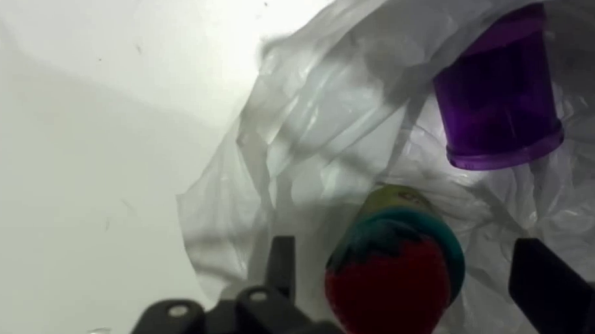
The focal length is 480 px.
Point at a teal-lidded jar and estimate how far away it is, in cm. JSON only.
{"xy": [419, 217], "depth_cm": 18.0}
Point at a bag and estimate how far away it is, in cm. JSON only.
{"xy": [328, 118], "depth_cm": 16.7}
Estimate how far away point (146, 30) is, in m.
0.23
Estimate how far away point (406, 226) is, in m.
0.18
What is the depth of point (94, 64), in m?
0.23
